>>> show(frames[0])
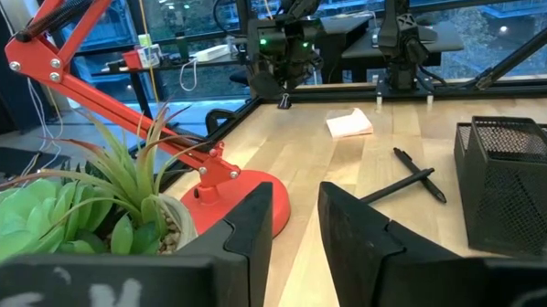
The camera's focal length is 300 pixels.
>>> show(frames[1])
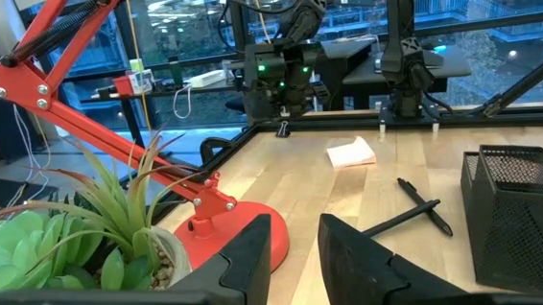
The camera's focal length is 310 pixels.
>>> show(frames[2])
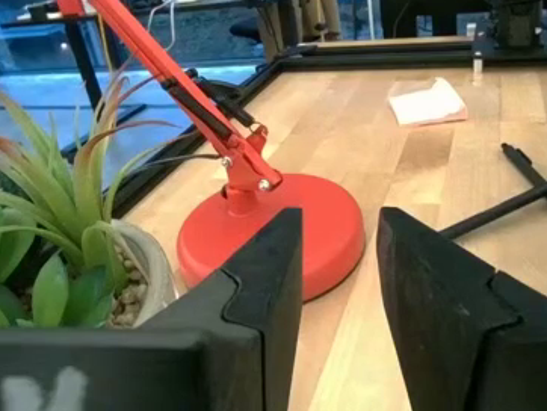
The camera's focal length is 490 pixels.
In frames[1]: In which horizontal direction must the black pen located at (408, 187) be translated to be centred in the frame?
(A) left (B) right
(A) left
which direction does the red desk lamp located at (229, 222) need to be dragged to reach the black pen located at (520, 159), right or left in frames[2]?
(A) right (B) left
(A) right
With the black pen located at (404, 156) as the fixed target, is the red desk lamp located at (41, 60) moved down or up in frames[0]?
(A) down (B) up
(A) down
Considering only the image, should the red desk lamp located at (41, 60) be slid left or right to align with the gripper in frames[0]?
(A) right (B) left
(A) right
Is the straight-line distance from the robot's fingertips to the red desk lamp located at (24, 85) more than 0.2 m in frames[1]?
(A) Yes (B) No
(A) Yes
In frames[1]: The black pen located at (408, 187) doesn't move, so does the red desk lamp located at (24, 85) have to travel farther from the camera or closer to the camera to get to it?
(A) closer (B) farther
(B) farther
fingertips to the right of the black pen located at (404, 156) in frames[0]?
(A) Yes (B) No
(B) No
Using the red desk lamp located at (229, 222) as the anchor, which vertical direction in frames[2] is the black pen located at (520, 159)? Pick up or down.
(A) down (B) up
(B) up
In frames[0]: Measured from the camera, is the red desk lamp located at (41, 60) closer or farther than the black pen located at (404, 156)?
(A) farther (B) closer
(B) closer
